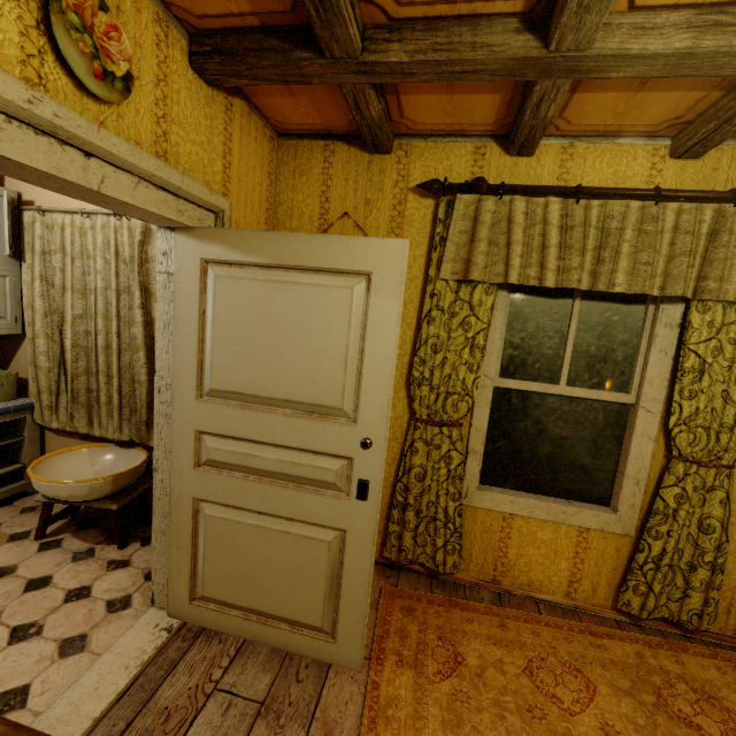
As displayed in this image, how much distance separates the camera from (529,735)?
64.8 inches

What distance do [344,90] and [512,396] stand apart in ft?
6.46

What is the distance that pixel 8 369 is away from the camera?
3.18m

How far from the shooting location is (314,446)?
68.6 inches

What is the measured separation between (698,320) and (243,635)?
118 inches

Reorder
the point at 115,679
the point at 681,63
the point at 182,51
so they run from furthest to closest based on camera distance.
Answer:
the point at 115,679
the point at 182,51
the point at 681,63

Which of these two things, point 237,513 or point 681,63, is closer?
point 681,63

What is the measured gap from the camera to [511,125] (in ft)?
6.82

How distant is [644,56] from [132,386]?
335cm

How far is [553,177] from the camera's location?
2.16 m

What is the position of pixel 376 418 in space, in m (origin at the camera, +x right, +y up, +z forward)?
(0.04, -0.23, 1.66)

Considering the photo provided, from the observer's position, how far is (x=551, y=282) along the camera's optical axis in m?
2.09

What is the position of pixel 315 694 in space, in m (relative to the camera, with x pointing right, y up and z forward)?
(-0.25, -1.55, 1.75)

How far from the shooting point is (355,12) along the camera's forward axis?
135cm

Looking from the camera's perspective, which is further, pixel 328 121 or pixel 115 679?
pixel 328 121

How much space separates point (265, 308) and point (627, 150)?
2.19 m

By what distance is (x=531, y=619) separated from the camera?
2309mm

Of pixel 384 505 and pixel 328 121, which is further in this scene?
pixel 384 505

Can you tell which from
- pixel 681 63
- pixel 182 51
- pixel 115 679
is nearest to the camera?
pixel 681 63

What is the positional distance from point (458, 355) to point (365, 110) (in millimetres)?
1421

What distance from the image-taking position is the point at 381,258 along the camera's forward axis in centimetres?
157

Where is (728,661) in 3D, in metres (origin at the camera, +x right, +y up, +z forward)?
(2.10, -1.71, 2.14)

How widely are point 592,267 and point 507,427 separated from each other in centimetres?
110
